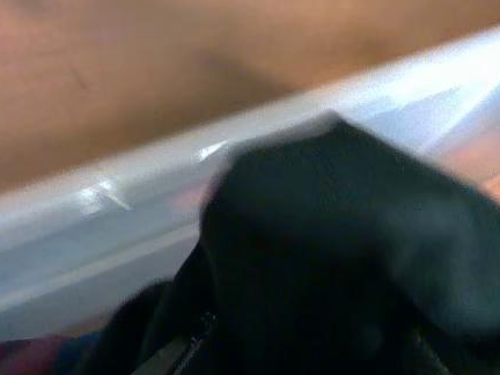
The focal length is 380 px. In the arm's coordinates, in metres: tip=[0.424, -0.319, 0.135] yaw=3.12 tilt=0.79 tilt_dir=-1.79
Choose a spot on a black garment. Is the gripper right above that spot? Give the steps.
Black garment: at (383, 285)
Going straight down, the gripper lands at: (301, 331)
Error right in the image ≈ 0.018 m
Error up in the image ≈ 0.010 m
Image right, in the arm's axes = (cos(yaw), sin(yaw)) = (cos(3.12), sin(3.12)) = (-1.000, 0.022)
Image up, in the arm's axes = (-sin(yaw), cos(yaw)) = (-0.022, -1.000)
Move = error right * image right + error up * image up = 0.018 * (-1.000, 0.022) + 0.010 * (-0.022, -1.000) = (-0.018, -0.010) m
Goal = tip + move = (0.424, -0.319) + (-0.018, -0.010) = (0.406, -0.329) m
Distance to move = sqrt((-0.018)^2 + (-0.010)^2) = 0.021 m
Lined up (within 0.02 m)? 0.021 >= 0.02, so no
